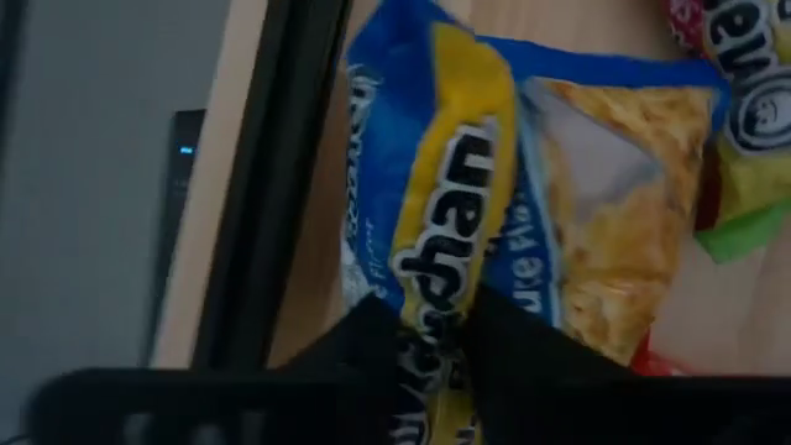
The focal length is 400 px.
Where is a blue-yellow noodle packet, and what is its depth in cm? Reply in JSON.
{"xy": [433, 93], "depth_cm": 6.8}
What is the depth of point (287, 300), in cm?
12.8
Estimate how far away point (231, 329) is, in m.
0.119
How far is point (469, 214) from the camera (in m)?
0.071
